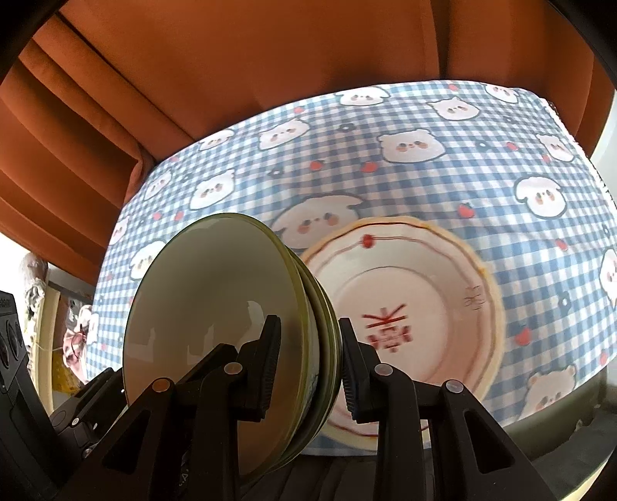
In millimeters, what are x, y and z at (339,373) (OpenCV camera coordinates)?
(13, 44, 88)

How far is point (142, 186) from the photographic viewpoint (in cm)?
51.3

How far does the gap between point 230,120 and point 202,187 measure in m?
0.20

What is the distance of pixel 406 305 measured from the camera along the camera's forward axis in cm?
19.2

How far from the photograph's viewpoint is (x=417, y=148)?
289 mm

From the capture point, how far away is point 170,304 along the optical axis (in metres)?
0.12

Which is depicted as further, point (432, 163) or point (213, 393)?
point (432, 163)

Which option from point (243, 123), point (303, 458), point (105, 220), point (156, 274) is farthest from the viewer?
point (105, 220)

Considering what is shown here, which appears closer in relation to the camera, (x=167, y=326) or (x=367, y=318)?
(x=167, y=326)

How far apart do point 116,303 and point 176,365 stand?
38.3cm

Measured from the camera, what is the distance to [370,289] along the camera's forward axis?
0.677 ft

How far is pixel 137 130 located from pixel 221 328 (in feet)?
1.85

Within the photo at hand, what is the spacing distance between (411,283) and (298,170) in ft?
0.77

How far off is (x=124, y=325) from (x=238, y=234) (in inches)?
15.54

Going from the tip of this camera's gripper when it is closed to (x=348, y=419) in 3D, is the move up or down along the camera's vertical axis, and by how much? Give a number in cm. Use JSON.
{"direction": "down", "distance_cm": 7.9}

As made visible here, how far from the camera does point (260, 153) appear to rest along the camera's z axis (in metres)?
0.38

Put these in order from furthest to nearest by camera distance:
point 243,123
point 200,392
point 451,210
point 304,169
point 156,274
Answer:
point 243,123
point 304,169
point 451,210
point 156,274
point 200,392

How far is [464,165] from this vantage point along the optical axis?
0.839 ft

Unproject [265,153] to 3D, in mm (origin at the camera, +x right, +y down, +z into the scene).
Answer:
(-73, -195, 380)

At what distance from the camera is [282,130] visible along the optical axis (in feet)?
1.30

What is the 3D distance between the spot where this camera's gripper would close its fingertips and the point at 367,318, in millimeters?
87

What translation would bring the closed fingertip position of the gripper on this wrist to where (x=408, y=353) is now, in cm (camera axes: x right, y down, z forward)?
(8.3, 3.8, 4.6)

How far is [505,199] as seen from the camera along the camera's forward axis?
0.22 metres

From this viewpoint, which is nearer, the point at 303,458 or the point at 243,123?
the point at 303,458

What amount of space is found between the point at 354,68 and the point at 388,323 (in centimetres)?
47.2

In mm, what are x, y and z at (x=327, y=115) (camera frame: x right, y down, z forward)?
(38, -276, 379)

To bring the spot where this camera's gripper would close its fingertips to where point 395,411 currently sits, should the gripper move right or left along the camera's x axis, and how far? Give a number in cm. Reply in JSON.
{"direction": "right", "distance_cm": 2.4}
